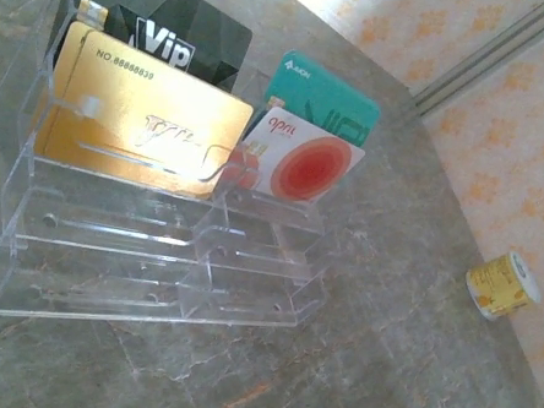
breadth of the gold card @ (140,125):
5.5 centimeters
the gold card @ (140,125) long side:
8.9 centimeters
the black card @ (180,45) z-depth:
21.6 centimeters
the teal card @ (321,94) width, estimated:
2.8 centimeters
